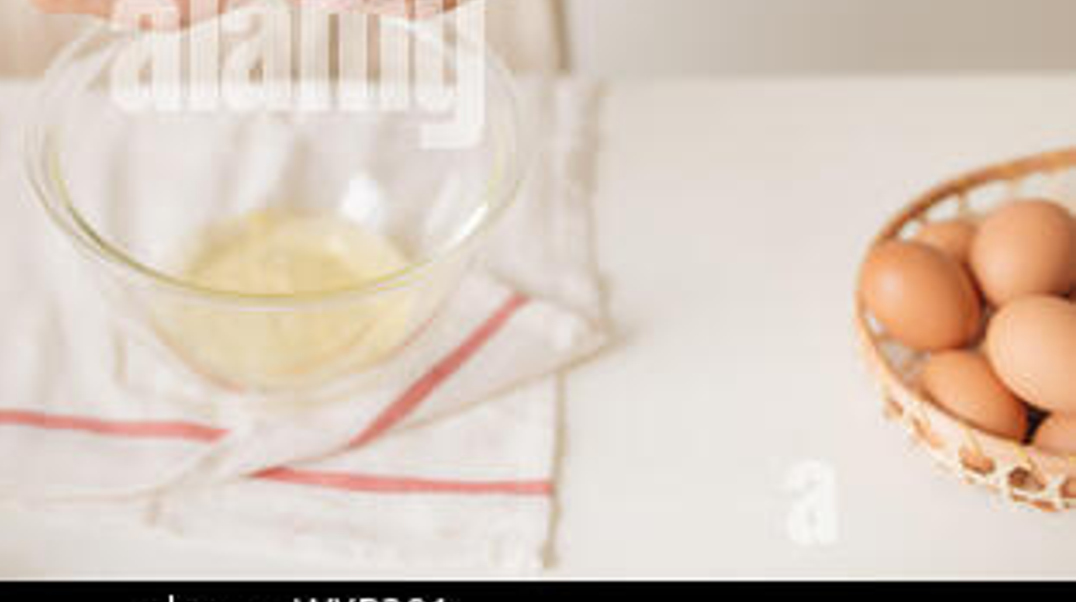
Operator: How far is the glass mixing bowl at 278,181 from the white kitchen towel at 181,441? Roughly is fine. Don't use digits.
Robot: Fifteen centimetres.
Operator: Depth reading at the white kitchen towel at 181,441? Roughly is fine. Don't use digits.
Robot: Ninety-eight centimetres.
Operator: What distance is the spot at pixel 493,444 from the camera at? Roughly is fine. Don't use digits.
Robot: Ninety-eight centimetres.
Operator: How much is the distance from the brown egg at 922,295 to the spot at pixel 873,112? Roughly is fine. Don't use digits.
Robot: Eighteen centimetres.
Operator: I want to know how far the spot at pixel 804,147 is from the spot at pixel 1018,375. Roughly is fine. Don't use digits.
Robot: Twenty-one centimetres.
Operator: Along the viewing direction, how far away is the brown egg at 922,295? Roughly is fine. Don't use digits.
Robot: Ninety-five centimetres.
Operator: Depth estimate for the spot at pixel 804,147, please. Roughly is fine. Don't use digits.
Robot: One hundred ten centimetres.
Operator: Is it the case that the glass mixing bowl at 278,181 lies farther from the camera than the spot at pixel 1018,375? Write 1 for yes and 0 for no.
Robot: 1
